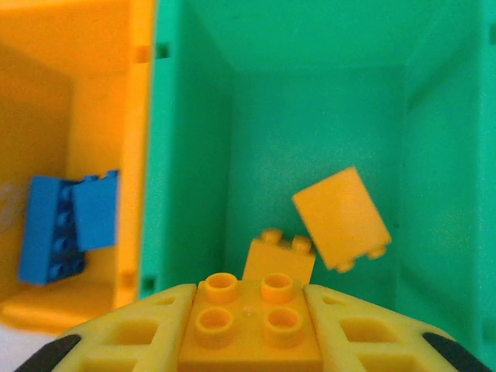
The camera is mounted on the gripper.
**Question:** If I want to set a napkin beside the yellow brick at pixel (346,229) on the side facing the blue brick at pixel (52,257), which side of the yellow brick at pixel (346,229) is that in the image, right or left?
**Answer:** left

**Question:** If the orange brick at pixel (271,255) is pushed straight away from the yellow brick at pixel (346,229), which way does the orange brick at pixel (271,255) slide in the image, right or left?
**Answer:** left

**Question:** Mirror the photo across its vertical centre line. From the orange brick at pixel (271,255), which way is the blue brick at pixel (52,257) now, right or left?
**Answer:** right

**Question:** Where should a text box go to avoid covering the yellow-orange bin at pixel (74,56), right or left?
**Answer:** right

